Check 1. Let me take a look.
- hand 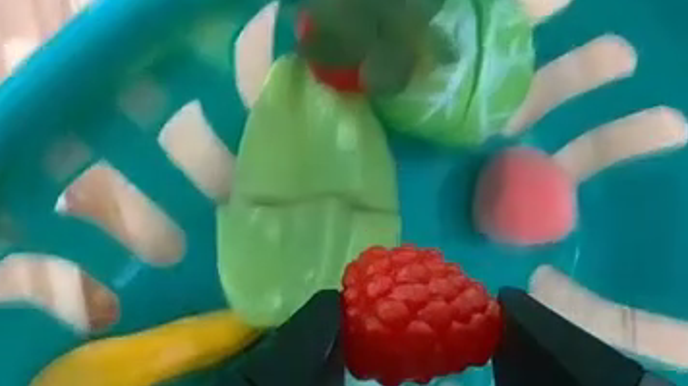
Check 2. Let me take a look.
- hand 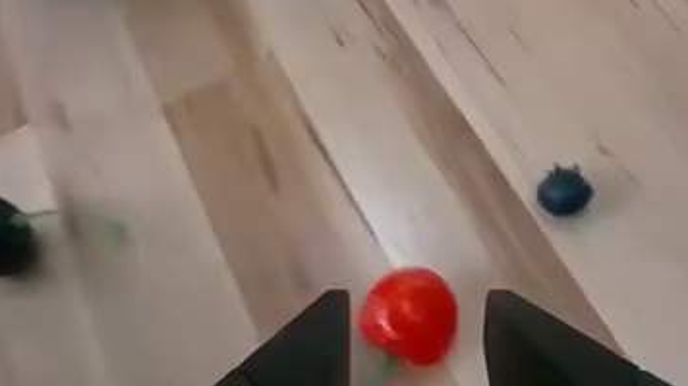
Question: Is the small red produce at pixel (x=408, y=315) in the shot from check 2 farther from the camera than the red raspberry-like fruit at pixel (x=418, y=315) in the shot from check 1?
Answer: yes

